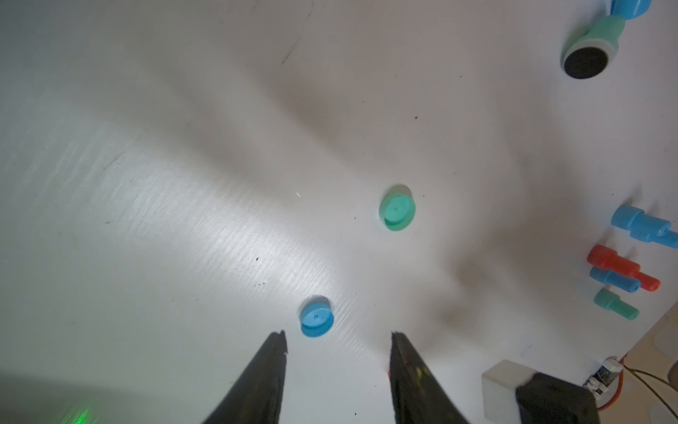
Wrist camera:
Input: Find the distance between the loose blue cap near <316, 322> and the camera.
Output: 18.9 cm
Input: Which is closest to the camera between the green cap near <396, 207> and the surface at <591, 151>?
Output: The green cap near <396, 207>
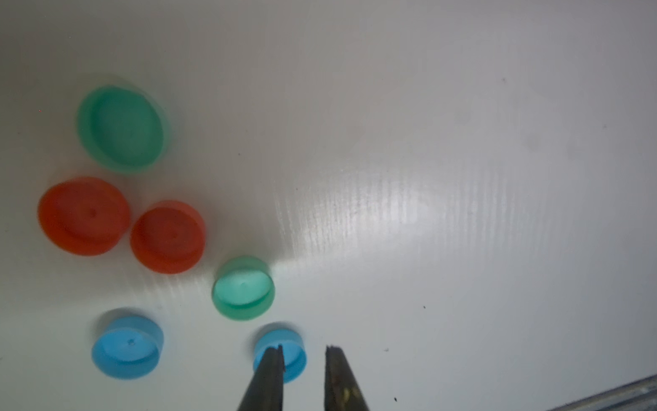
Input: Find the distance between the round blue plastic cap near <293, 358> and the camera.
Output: 14.2 cm
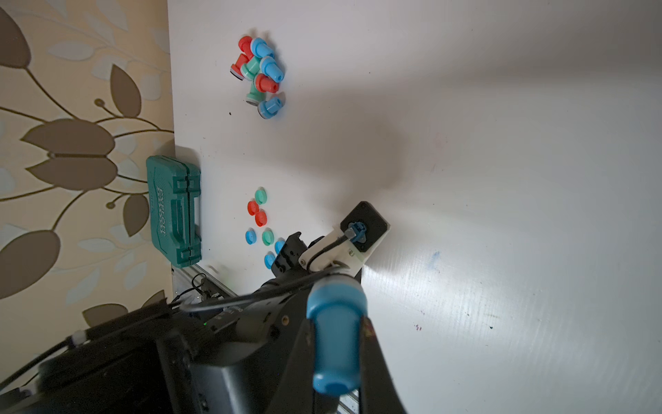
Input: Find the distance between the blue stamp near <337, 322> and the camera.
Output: 8.6 cm
